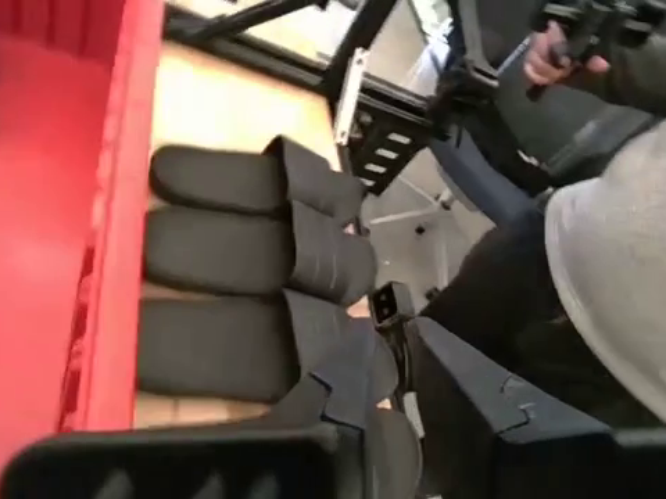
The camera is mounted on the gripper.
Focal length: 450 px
### Give me the depth of the point at (643,216). (Unit: cm) Reply in plain English.
The estimated depth of the point at (643,216) from the camera is 51.2 cm.

### How much further from the lens than the point at (260,477) is the point at (333,413) (cm)? Reply in plain English.
The depth gap between the point at (260,477) and the farther point at (333,413) is 2.5 cm.

### I'm trying to tell which is farther from the camera, the point at (156,47) or the point at (75,451). Reply in plain English.
Comparing the point at (75,451) and the point at (156,47), the more distant object is the point at (156,47).

